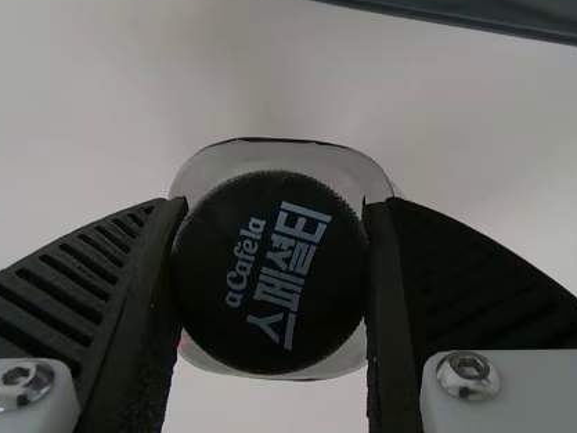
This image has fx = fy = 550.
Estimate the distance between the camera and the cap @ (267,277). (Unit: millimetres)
About 98mm.
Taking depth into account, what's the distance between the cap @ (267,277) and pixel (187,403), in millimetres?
About 232mm.
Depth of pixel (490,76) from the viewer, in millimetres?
About 326mm.
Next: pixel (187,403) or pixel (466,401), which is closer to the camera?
Pixel (466,401).
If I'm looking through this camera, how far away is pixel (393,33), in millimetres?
About 329mm.
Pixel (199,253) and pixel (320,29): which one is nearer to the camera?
Pixel (199,253).
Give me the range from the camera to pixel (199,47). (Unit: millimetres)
About 328mm.
